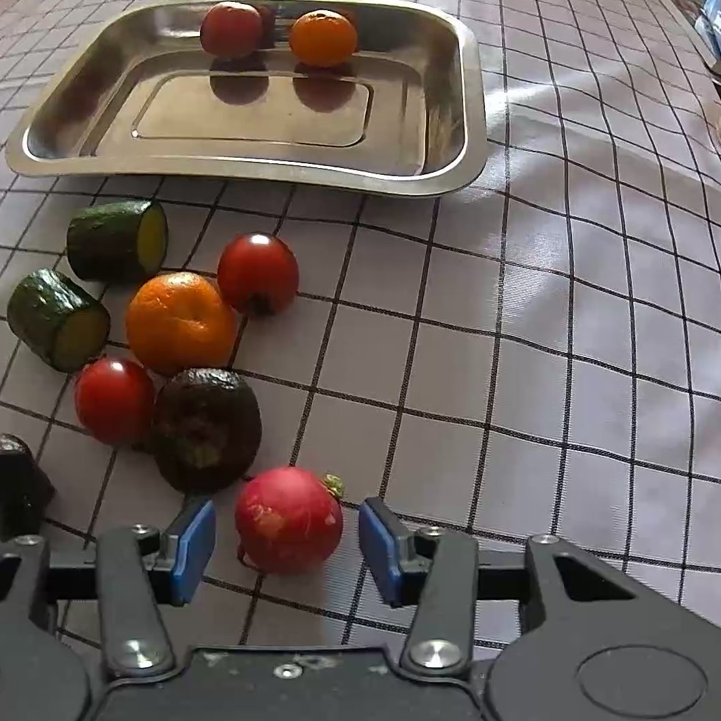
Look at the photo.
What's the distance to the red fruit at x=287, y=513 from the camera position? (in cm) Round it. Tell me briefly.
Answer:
That's 15 centimetres.
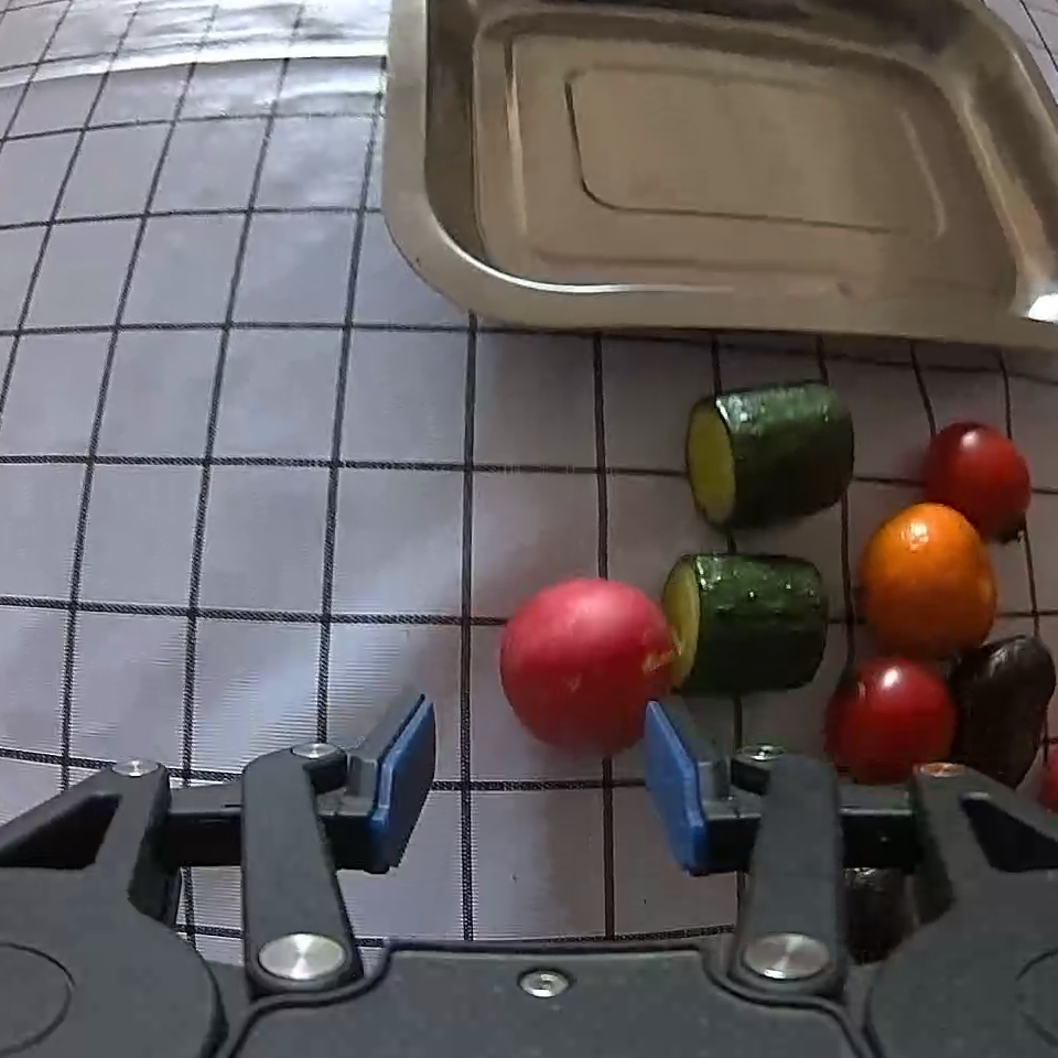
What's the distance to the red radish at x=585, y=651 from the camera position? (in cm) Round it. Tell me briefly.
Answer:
That's 17 centimetres.
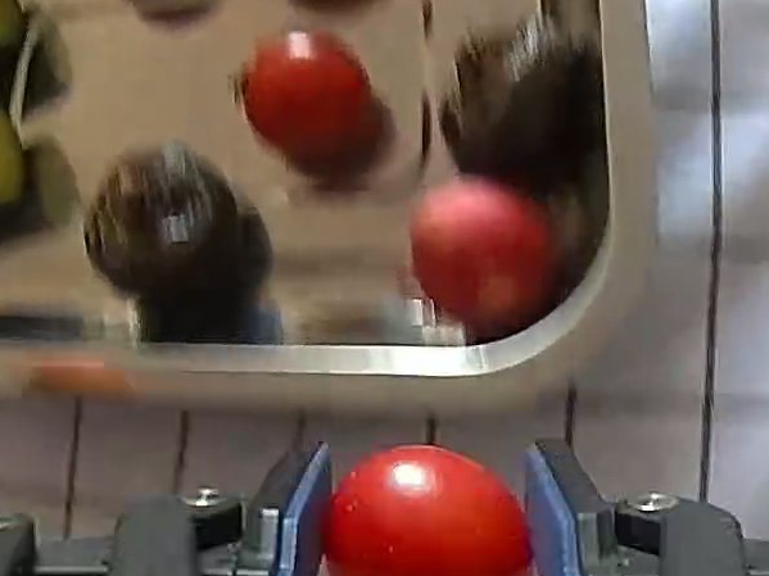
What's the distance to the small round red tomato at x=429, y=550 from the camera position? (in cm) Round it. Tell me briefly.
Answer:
That's 11 centimetres.
